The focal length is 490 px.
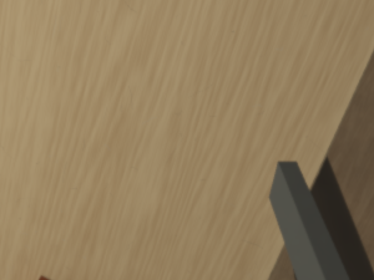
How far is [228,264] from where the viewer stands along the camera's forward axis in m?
0.447

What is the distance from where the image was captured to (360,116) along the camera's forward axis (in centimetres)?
110.2

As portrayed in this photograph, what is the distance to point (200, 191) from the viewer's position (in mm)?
420

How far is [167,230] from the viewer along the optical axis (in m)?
0.439

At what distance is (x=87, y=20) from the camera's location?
1.210 ft

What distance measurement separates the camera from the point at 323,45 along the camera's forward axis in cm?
36.4

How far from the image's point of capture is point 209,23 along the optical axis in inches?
14.30
